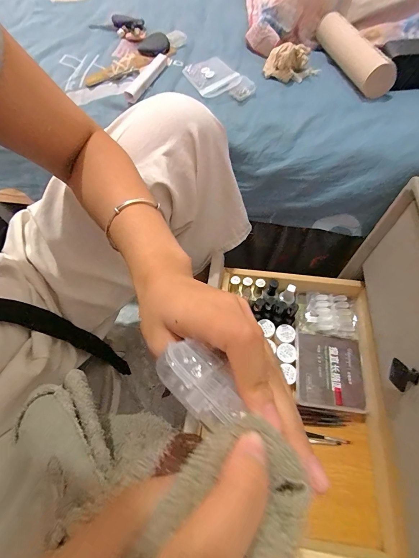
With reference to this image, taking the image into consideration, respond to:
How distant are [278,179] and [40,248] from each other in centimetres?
35.9

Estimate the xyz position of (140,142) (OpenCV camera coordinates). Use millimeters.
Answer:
(-84, -167, 351)

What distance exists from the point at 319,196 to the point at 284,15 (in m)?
0.352

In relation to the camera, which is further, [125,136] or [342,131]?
[342,131]

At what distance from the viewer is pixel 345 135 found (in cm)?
42.5

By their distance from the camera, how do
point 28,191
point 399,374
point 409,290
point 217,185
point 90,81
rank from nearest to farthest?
point 399,374 → point 409,290 → point 217,185 → point 90,81 → point 28,191

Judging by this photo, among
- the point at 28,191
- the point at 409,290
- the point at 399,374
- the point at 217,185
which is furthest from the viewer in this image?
the point at 28,191

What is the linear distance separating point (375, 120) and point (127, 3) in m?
0.593

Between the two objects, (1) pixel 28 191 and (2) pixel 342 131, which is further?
(1) pixel 28 191

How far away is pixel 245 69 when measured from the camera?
48.6 cm

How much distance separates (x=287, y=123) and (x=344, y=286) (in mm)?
287

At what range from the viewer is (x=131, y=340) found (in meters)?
0.687

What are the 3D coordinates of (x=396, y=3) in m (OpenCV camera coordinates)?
(0.336, -0.496, 0.514)

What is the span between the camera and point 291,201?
1.559ft

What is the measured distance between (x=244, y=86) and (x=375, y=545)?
2.017 ft

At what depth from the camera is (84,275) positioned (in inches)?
15.16

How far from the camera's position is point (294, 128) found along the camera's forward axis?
43.8cm

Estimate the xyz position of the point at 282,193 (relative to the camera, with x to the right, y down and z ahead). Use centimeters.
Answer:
(11.9, -13.9, 46.9)

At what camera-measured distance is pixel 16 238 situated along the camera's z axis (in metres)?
0.386

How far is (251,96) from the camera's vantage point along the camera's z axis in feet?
1.511

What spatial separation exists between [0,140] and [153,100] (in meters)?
0.180

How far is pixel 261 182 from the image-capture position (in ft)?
1.524

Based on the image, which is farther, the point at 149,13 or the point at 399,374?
the point at 149,13
